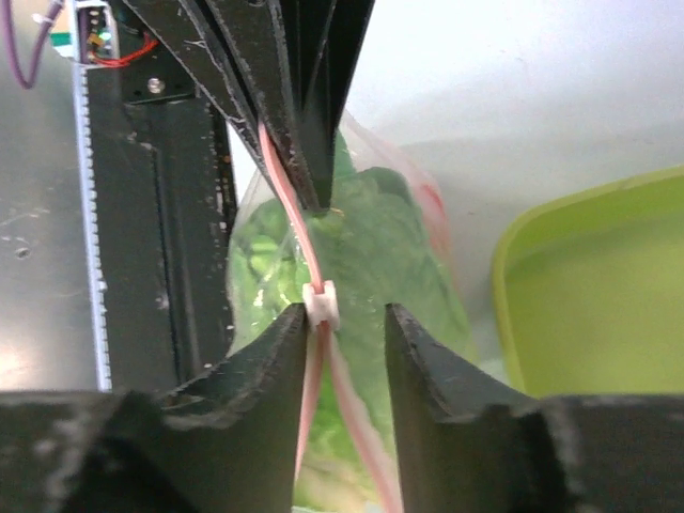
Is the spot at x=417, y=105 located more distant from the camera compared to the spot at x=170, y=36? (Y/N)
Y
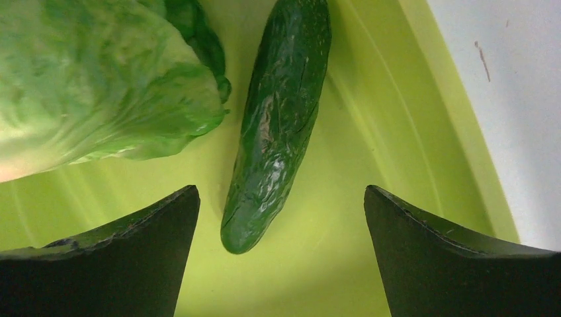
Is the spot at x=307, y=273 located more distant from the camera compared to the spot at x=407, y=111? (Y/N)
Y
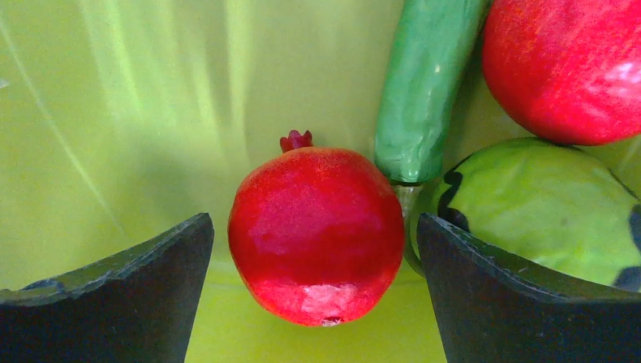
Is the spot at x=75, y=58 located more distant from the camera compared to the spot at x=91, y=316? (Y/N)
Y
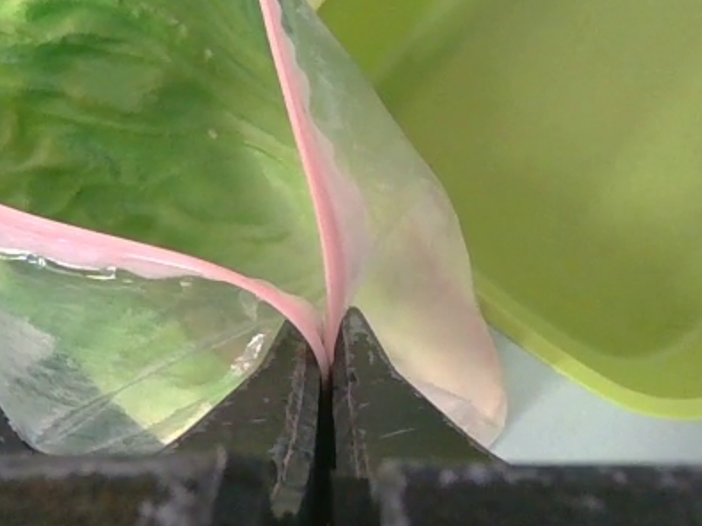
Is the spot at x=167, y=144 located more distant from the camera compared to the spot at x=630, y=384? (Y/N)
N
